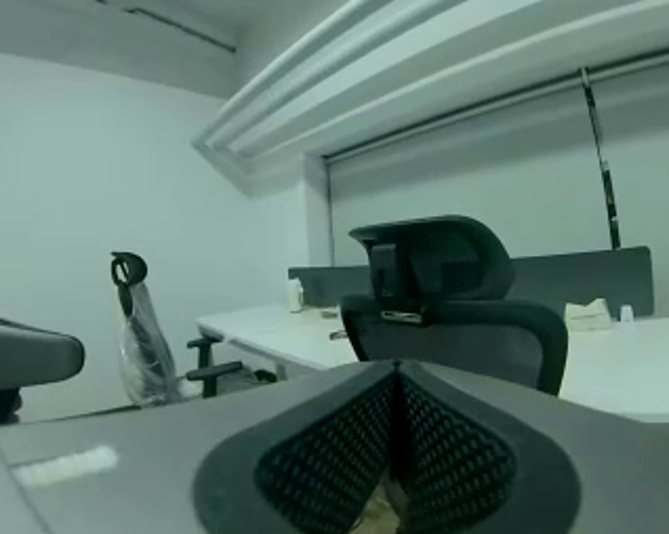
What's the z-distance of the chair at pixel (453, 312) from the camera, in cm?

About 50.2 cm from the camera.

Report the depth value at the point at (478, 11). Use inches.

The point at (478, 11) sits about 37.7 in away.

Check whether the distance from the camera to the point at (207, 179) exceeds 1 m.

Yes

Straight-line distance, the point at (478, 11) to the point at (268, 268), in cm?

Just about 217.6 cm.

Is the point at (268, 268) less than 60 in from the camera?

No

